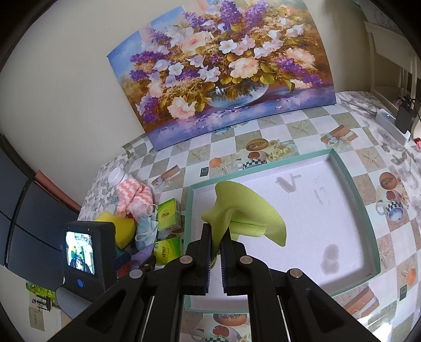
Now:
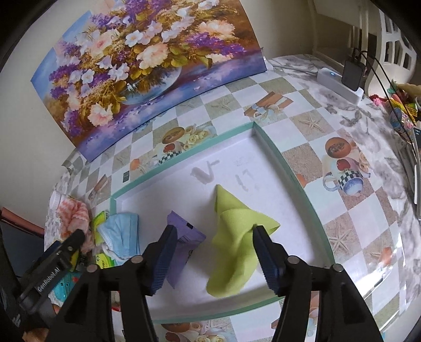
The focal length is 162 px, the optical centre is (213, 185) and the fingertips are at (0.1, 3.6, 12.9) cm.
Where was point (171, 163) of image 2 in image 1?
[258, 169]
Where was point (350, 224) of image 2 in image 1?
[390, 243]
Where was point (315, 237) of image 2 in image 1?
[367, 250]
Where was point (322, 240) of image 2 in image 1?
[372, 252]
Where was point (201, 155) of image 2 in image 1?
[285, 167]
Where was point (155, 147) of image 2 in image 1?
[238, 152]
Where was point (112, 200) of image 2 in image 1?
[190, 190]
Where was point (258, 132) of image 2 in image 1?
[334, 158]
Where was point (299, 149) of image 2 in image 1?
[361, 177]
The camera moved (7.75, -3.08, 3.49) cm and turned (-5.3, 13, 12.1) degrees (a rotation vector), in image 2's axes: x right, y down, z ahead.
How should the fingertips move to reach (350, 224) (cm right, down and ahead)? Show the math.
In image 1: (390, 243)
Lens distortion: large, but it mostly cancels out here
With the camera's turn undone = (390, 243) rotated by (5.3, -13, -12.1) degrees = (327, 191)
Shift in y = 191 - 224 = -33 px
Pixels from centre = 191 - 185 = 6 px
Depth = (focal length * move down - pixels from centre * move ahead) / shift = (162 * (-3.08) - 6 * 3.49) / (-33) = (-498.96 - 20.94) / (-33) = -519.9 / (-33) = 15.8 cm
Right of the camera ≈ 18.7 cm
Down from the camera ≈ 5.3 cm
From the fingertips = (right, down, depth) - fingertips = (18.7, 5.3, 15.8) - (0.1, 3.6, 12.9) = (18.6, 1.7, 2.9) cm
Between the fingers? no
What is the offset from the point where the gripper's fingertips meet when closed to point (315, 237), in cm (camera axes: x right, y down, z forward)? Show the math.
In image 1: (367, 250)
Lens distortion: too large to triangulate
Depth ≈ 16.0 cm
Right of the camera ≈ 12.4 cm
Down from the camera ≈ 6.3 cm
From the fingertips = (right, down, depth) - fingertips = (12.4, 6.3, 16.0) - (0.1, 3.6, 12.9) = (12.3, 2.7, 3.1) cm
Between the fingers? no
